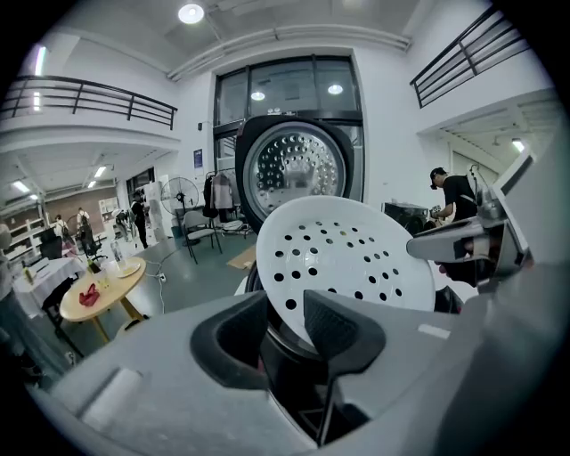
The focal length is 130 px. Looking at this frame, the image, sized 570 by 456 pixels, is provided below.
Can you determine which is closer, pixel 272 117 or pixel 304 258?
pixel 304 258

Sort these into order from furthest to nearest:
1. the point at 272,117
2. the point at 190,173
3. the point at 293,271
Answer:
1. the point at 190,173
2. the point at 272,117
3. the point at 293,271

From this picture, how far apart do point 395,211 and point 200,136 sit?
430.3 cm

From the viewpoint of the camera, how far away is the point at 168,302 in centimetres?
111.3

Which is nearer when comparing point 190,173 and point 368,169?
point 368,169

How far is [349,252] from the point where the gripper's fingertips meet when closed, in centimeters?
12.2

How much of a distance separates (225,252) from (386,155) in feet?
11.651

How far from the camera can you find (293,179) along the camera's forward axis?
26.5cm

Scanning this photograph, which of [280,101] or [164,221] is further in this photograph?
[164,221]

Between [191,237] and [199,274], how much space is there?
597mm

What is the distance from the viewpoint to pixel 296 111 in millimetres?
2326

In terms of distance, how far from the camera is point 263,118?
19.1cm

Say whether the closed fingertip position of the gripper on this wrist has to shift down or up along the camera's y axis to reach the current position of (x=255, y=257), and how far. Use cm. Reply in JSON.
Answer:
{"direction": "down", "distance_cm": 44.3}

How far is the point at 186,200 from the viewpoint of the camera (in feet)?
10.129

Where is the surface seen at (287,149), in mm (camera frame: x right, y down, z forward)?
(7, -148, 238)

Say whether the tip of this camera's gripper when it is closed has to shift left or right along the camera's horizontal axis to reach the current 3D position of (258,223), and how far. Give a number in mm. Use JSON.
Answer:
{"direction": "left", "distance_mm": 56}

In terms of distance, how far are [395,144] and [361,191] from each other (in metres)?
1.230

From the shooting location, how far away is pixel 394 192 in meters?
2.236

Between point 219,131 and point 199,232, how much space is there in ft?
8.301

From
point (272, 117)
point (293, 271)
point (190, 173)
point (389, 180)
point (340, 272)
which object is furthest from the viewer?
point (190, 173)

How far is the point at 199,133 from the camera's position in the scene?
2560 millimetres

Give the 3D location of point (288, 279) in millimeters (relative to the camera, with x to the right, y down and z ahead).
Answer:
(5, 54, 131)

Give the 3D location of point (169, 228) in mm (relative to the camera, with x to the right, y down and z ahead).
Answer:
(-3037, 66, 2965)

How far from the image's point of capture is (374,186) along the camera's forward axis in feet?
7.572

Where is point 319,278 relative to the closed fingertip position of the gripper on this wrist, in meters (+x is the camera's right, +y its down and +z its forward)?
(0.032, 0.006, 0.033)

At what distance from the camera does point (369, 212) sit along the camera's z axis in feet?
0.686

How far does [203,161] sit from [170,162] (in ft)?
4.203
